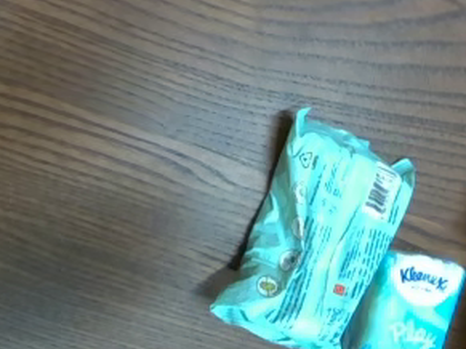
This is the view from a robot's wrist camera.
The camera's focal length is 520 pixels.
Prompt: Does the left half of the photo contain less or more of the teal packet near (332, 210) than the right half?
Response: Less.

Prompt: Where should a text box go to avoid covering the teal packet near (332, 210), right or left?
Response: Left.

